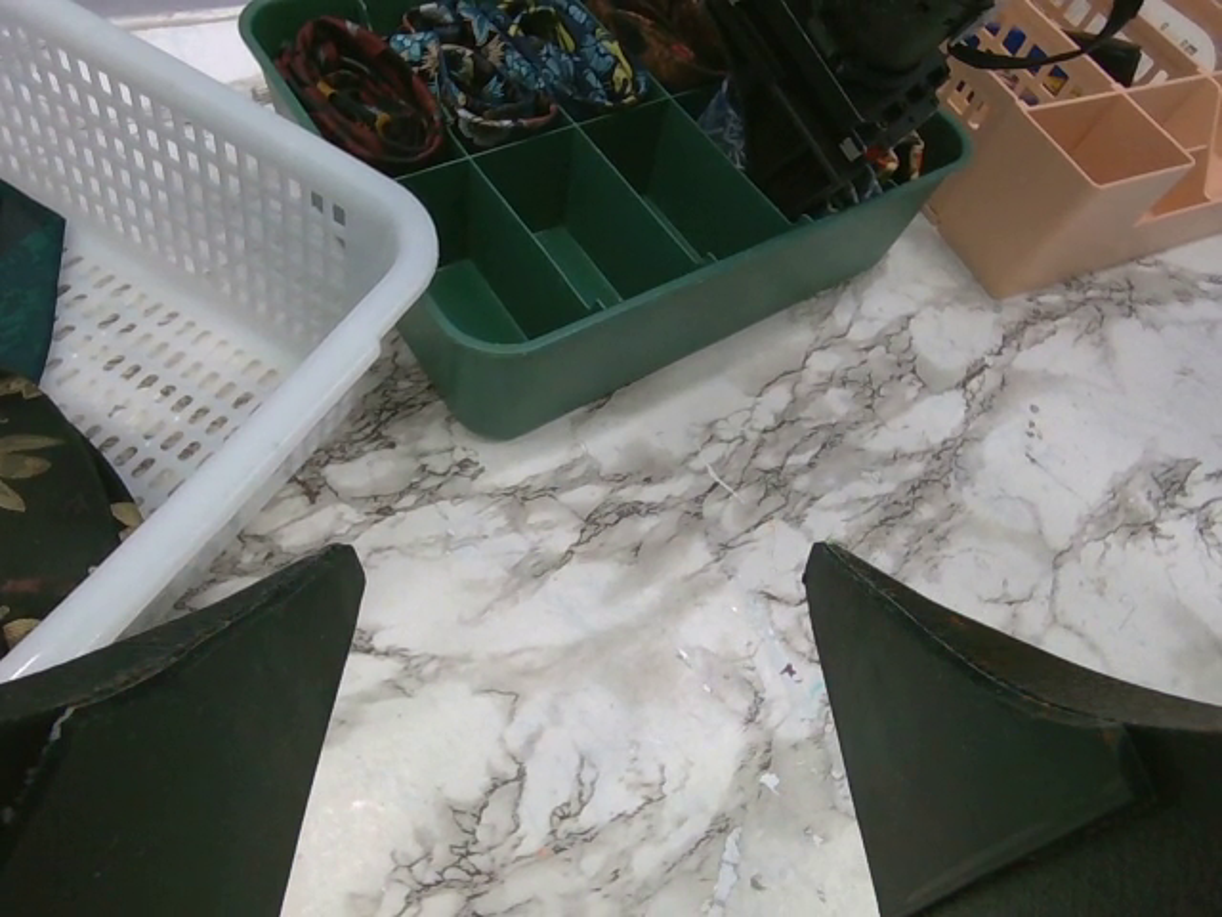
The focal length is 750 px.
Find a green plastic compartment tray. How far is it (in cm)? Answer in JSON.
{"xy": [608, 247], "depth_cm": 39.2}
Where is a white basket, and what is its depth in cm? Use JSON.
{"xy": [243, 262], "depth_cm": 32.8}
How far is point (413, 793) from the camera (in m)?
0.277
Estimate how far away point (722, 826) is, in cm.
29.0
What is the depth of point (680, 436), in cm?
37.3
